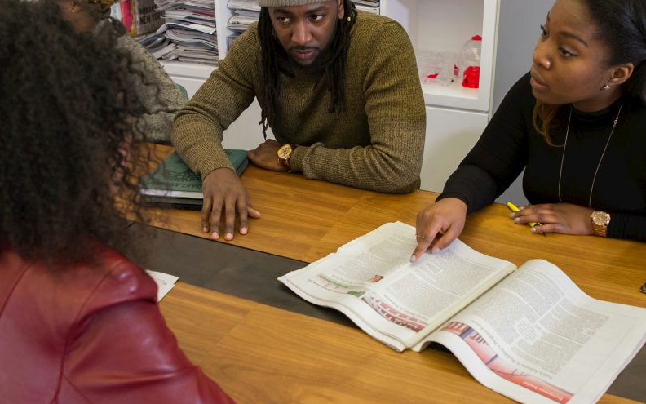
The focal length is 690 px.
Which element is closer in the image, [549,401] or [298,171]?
[549,401]

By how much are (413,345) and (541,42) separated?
0.73 metres

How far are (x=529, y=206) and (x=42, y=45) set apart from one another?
1.11m

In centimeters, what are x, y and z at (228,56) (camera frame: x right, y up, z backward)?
(-26, 40, -191)

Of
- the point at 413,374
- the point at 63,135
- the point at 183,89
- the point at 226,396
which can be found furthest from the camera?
the point at 183,89

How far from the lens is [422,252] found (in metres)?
1.32

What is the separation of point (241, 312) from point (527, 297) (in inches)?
19.2

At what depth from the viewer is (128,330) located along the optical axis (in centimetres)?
73

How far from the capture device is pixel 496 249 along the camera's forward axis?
4.59 feet

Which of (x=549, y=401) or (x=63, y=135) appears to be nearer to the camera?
(x=63, y=135)

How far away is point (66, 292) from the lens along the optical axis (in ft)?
2.37

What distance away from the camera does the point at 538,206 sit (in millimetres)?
1512

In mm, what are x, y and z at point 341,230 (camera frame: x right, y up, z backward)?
(39, -61, -1479)

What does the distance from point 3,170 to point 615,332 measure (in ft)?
3.05

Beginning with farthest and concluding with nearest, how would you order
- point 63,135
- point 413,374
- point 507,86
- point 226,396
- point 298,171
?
point 507,86 → point 298,171 → point 413,374 → point 226,396 → point 63,135

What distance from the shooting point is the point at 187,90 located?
3061mm

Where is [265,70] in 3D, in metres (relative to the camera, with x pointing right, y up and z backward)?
(-0.15, 0.35, -1.85)

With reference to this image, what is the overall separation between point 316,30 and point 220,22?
124 centimetres

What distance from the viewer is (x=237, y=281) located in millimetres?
1304

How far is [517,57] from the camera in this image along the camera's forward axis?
9.06ft

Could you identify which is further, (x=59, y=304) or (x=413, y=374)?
(x=413, y=374)

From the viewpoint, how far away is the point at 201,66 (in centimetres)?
300

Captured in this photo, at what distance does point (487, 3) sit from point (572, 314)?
1502mm
